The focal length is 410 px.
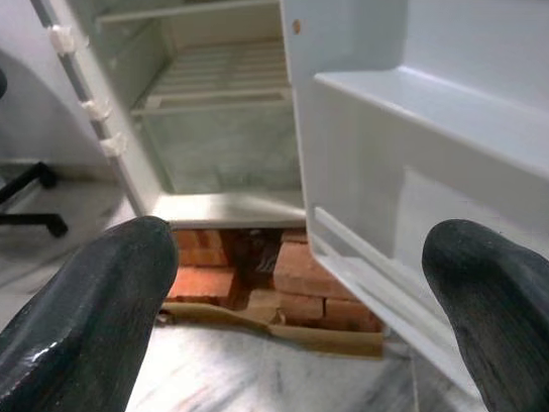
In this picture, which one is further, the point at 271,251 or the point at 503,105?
the point at 271,251

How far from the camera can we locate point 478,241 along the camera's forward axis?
0.273ft

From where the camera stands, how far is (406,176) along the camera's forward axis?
0.498 m

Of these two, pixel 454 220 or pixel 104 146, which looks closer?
pixel 454 220

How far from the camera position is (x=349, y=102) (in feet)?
1.562

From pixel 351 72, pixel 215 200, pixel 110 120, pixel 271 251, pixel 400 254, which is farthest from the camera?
pixel 271 251

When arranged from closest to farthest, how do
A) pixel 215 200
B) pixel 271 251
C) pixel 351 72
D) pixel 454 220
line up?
pixel 454 220 < pixel 351 72 < pixel 215 200 < pixel 271 251

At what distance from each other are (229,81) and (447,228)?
78.4 cm

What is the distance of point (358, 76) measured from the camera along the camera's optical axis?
0.476m

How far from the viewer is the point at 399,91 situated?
437mm

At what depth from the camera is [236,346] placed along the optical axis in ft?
3.035

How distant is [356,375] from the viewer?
2.772 ft

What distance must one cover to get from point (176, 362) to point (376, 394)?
44.0cm

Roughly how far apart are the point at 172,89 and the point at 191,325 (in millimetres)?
544

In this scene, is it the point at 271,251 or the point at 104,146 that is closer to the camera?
the point at 104,146

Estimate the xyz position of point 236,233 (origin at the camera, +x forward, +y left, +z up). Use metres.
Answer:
(1.011, 0.094, -0.069)

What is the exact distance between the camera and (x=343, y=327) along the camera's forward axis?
0.872 m

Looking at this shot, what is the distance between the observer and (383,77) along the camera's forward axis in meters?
0.462

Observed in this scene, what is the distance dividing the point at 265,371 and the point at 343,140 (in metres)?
0.568

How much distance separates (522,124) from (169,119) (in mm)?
653

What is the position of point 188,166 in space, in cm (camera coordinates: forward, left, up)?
(91.3, 19.1, 8.7)

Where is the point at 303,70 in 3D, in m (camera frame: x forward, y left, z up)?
(0.496, -0.034, 0.162)

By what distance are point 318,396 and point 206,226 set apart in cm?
42.6
